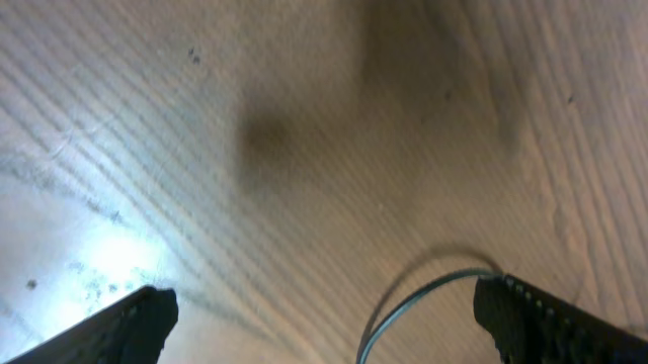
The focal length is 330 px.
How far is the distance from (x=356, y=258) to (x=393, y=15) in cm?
13.1

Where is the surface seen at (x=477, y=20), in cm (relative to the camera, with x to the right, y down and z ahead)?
(7.9, -8.7, 17.3)

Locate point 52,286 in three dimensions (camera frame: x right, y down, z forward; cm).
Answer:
(-13.2, 4.9, 15.5)

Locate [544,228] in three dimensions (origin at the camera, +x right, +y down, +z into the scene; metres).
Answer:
(0.145, 0.029, 0.220)

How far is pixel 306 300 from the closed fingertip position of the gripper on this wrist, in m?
0.101

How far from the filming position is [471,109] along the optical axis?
185 mm

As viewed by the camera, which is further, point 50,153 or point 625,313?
point 625,313

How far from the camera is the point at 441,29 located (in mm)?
169

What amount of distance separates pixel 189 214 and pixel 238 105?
2.32 inches

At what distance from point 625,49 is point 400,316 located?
0.708 feet

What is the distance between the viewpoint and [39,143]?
140 mm

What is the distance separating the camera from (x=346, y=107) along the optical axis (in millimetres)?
168

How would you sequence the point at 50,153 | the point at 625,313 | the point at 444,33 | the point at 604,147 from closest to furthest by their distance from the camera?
the point at 50,153 < the point at 444,33 < the point at 604,147 < the point at 625,313

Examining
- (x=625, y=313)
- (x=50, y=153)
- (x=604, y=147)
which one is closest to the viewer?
(x=50, y=153)

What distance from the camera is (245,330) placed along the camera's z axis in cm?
18.5

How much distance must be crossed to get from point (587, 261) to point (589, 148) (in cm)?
8.6

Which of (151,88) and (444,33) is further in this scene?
(444,33)

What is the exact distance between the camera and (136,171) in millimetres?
152

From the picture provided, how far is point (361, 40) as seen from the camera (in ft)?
0.529

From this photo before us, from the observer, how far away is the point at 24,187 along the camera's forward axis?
0.142 m

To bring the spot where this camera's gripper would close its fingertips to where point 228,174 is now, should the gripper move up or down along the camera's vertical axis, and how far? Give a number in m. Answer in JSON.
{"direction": "up", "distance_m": 0.039}

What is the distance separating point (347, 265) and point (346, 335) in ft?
0.157

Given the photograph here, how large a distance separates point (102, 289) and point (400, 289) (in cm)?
16.3

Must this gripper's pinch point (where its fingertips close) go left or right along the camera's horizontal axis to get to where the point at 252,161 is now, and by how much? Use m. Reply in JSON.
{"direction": "left", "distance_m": 0.036}

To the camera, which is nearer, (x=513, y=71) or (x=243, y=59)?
(x=243, y=59)

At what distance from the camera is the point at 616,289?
0.253m

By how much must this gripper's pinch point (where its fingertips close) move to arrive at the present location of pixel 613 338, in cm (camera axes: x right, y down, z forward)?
(5.4, -0.5, -3.5)
